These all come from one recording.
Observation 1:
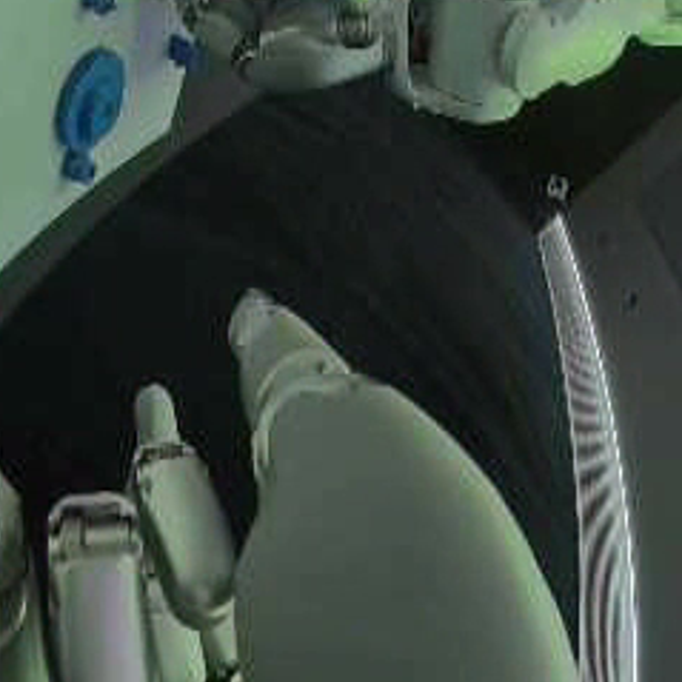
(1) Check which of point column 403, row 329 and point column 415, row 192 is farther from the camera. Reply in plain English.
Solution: Point column 415, row 192 is more distant.
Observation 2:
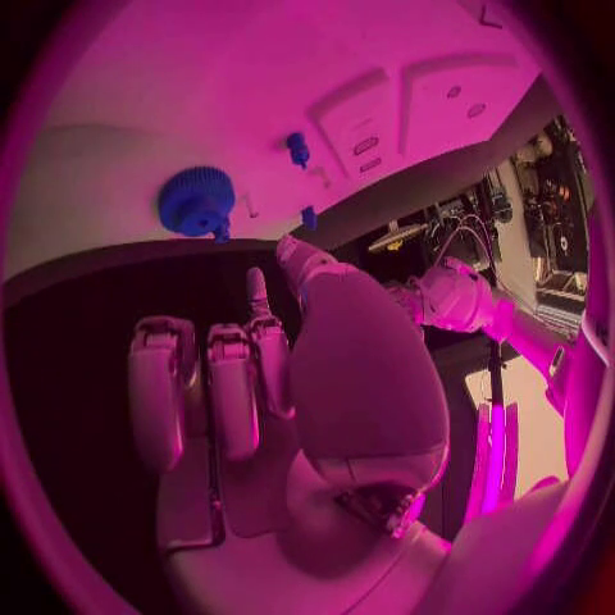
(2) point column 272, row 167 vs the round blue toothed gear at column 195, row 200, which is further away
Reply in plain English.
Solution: Point column 272, row 167 is farther.
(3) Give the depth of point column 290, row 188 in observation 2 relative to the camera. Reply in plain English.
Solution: Point column 290, row 188 in observation 2 sits about 17 centimeters away.
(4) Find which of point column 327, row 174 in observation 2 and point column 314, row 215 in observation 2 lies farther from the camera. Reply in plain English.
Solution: Point column 314, row 215 in observation 2, by depth.
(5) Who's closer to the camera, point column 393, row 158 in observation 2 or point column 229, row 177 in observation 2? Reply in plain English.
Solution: Point column 229, row 177 in observation 2, by the look of it.
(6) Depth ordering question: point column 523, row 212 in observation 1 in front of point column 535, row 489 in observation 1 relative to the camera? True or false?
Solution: false
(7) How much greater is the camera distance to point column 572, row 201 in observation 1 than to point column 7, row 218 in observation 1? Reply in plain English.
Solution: Close to 236 centimeters.
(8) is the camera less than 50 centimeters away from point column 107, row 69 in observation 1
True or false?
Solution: true
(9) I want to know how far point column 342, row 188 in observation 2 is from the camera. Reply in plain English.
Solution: It's roughly 21 centimeters from the lens.
